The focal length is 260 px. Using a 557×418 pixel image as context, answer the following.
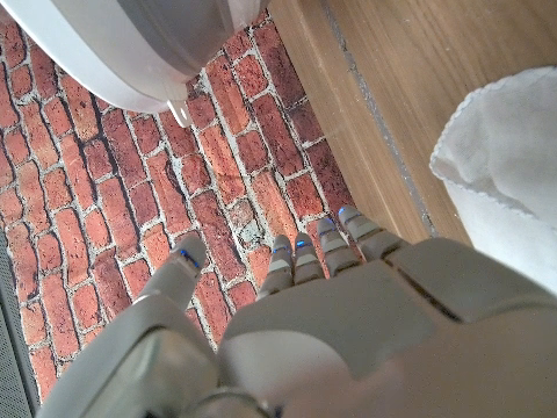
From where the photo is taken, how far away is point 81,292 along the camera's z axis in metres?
0.57

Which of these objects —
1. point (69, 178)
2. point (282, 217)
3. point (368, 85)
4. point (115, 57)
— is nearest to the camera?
point (115, 57)

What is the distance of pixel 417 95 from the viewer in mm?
205

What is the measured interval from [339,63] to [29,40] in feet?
2.88

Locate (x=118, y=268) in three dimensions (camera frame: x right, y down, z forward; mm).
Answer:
(-367, 127, 575)

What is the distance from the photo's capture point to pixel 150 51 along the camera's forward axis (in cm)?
15.3

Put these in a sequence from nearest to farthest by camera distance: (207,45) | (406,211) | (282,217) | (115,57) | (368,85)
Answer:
(115,57) → (207,45) → (368,85) → (406,211) → (282,217)

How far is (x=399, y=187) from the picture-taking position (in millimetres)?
302

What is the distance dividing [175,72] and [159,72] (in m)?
0.02

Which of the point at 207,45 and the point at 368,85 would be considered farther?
the point at 368,85

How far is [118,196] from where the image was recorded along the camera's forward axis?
0.60 m

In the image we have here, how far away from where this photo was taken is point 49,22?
4.45 inches

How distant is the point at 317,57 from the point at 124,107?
1.042 feet

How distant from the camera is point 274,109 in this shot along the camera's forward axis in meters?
0.59

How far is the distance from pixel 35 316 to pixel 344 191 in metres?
0.75

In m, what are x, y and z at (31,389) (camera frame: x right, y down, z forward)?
(-1.092, 0.735, 1.079)

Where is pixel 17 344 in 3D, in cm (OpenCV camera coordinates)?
(-116.7, 55.7, 109.4)

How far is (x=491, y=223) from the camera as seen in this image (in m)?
0.16

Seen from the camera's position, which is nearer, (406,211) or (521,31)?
(521,31)

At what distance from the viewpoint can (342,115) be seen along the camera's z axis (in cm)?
38.7

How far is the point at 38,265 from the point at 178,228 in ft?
1.20

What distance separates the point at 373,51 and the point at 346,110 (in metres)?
0.13

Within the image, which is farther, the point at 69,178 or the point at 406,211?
the point at 69,178
